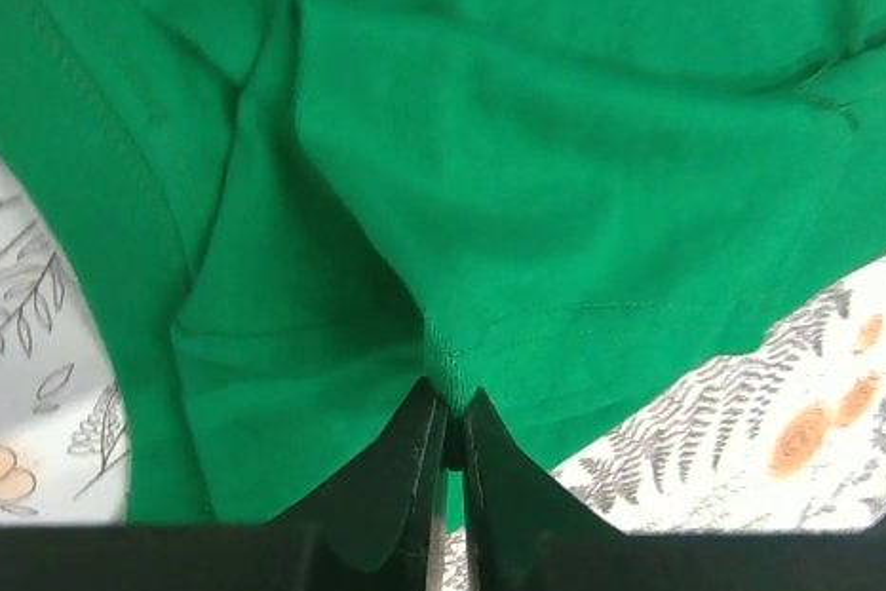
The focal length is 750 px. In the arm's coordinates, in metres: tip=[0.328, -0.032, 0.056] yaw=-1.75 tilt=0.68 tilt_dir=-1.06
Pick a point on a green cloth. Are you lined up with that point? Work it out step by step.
Green cloth: at (523, 120)
Going straight down, the gripper lands at: (372, 326)
Gap right in the image: about 0.041 m
Gap up in the image: about 0.045 m
Image right, in the arm's axes = (cos(yaw), sin(yaw)) = (cos(-1.75), sin(-1.75)) = (-0.178, -0.984)
Image up, in the arm's axes = (-sin(yaw), cos(yaw)) = (0.984, -0.178)
Move = gap right * image right + gap up * image up = 0.041 * (-0.178, -0.984) + 0.045 * (0.984, -0.178) = (0.037, -0.048) m
New position = tip + move = (0.328, -0.032) + (0.037, -0.048) = (0.365, -0.080) m
Length of the move = sqrt(0.037^2 + (-0.048)^2) = 0.061 m
Lined up (within 0.02 m)? 0.061 >= 0.02, so no
